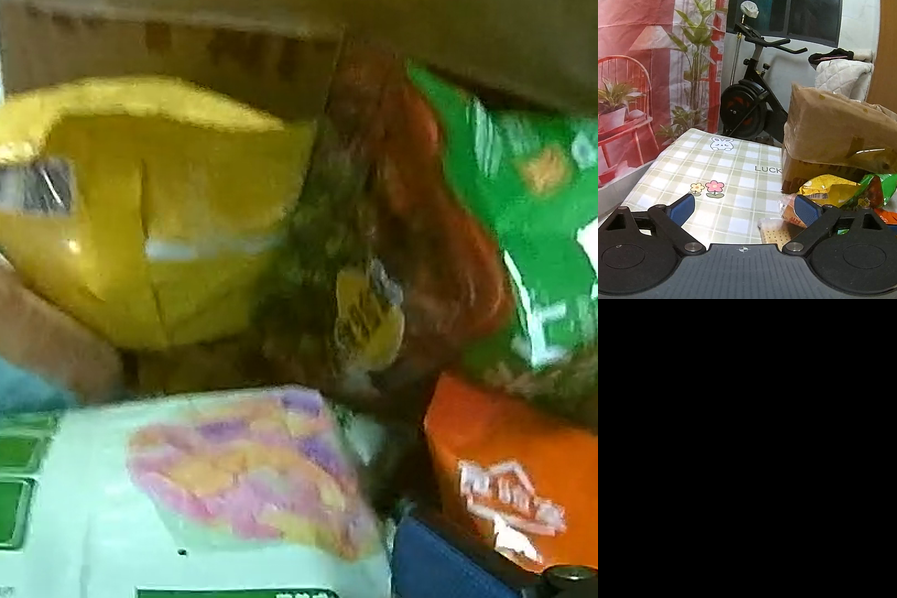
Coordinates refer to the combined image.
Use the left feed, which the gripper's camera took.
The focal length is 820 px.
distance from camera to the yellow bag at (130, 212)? About 209 millimeters
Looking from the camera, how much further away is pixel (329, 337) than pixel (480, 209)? About 33 millimeters
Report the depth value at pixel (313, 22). About 247 millimeters
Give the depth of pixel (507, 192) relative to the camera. About 202 millimeters
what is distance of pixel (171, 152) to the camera About 209 millimeters
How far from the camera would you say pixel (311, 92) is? About 262 millimeters
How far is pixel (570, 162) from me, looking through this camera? About 203 millimeters
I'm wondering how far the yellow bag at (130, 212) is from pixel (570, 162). About 115 millimeters
